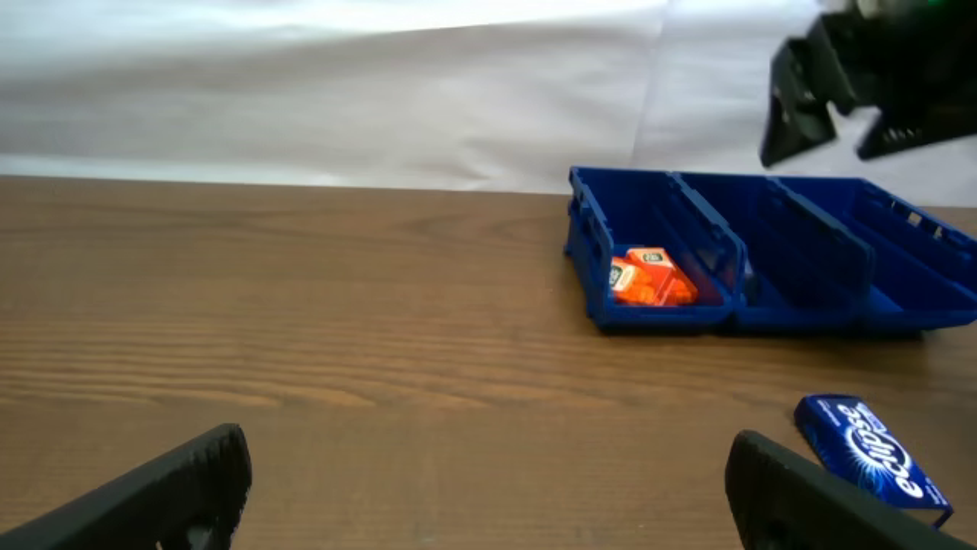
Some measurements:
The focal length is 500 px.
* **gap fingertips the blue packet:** 276 mm
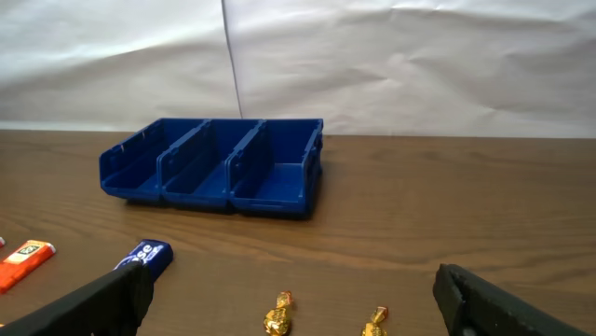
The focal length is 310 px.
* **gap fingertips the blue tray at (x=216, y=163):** 443 mm
